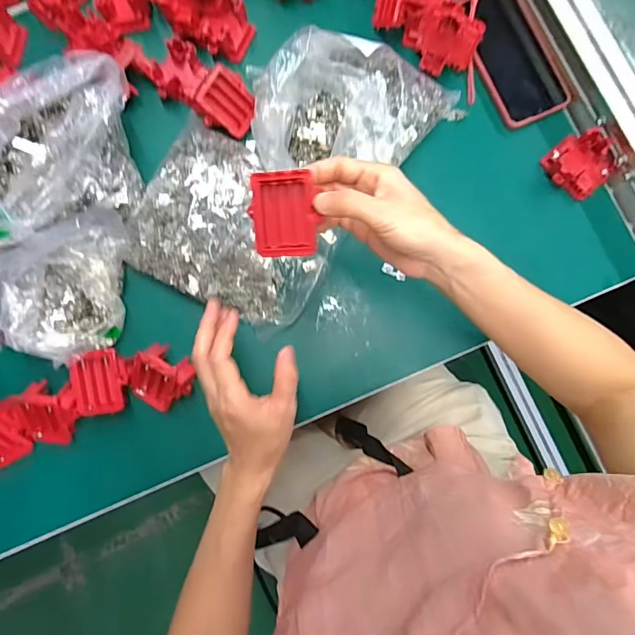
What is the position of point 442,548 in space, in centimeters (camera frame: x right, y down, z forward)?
(8.2, 15.2, 29.1)

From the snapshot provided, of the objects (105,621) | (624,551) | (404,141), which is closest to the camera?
(624,551)

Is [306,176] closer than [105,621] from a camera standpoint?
Yes

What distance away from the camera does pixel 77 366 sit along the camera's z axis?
1.510 feet

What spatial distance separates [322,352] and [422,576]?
25.7 cm

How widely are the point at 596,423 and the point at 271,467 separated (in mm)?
283

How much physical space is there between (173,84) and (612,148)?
1.632ft

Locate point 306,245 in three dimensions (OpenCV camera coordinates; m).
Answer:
(-0.008, -0.056, 0.346)

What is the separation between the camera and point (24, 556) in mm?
1146

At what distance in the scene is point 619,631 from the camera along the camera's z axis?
0.197 meters

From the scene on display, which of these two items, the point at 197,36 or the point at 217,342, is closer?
the point at 217,342

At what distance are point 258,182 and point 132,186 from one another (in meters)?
0.214

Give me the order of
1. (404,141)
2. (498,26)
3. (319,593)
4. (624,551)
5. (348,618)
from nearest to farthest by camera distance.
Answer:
(624,551)
(348,618)
(319,593)
(404,141)
(498,26)

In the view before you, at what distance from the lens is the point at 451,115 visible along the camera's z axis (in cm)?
51.1

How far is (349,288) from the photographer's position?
499mm

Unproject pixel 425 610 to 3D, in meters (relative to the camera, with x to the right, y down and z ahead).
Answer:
(0.060, 0.162, 0.244)

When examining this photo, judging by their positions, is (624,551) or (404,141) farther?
(404,141)

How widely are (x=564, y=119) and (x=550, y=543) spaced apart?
1.526ft

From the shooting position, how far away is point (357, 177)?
1.170ft

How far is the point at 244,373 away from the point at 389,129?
0.298m

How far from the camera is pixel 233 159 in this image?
0.479 metres

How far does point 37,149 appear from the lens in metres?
0.465

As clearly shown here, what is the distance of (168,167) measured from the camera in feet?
1.573
